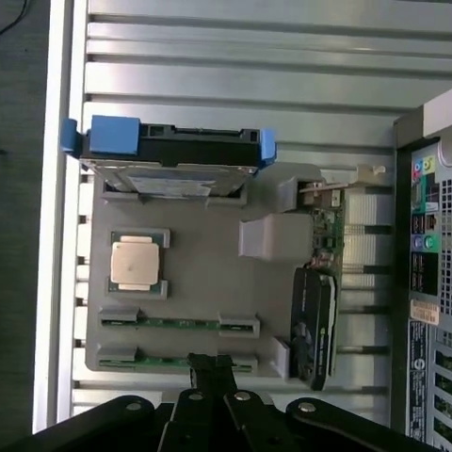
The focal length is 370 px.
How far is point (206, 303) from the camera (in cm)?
35.1
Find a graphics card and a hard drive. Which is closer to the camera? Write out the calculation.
Graphics card: at (315, 325), depth ≈ 28.4 cm
Hard drive: at (169, 155), depth ≈ 20.7 cm
Compare the depths: 20.7 < 28.4
Answer: hard drive
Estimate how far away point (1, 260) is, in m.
1.193
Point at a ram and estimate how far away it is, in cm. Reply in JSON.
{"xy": [163, 359], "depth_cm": 34.3}
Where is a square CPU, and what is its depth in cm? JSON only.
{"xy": [135, 264], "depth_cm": 33.8}
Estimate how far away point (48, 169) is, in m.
0.360
